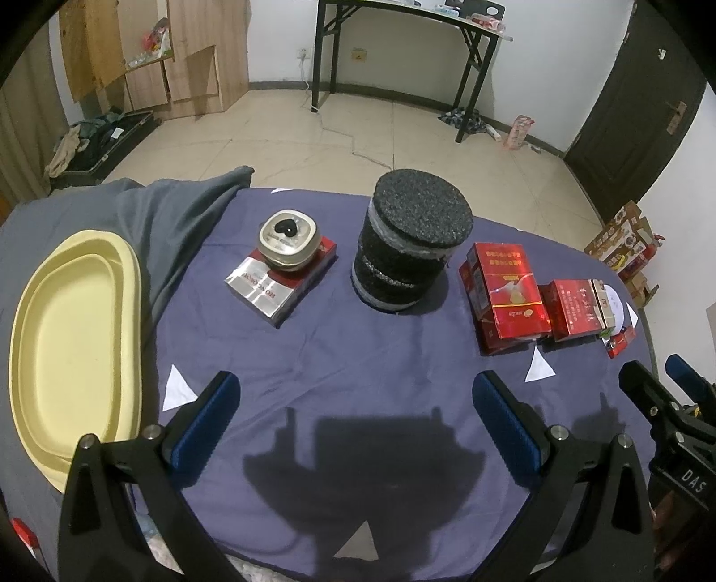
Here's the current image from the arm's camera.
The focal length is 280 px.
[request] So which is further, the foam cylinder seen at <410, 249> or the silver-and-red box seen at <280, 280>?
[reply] The silver-and-red box.
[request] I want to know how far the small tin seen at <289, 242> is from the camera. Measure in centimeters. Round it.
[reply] 19 cm.
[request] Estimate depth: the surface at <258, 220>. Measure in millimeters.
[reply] 260 mm.
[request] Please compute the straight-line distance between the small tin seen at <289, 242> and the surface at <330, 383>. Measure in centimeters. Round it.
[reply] 11 cm.
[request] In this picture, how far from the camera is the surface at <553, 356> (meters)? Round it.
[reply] 0.23 m.
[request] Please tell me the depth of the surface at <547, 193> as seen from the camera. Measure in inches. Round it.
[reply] 47 in.
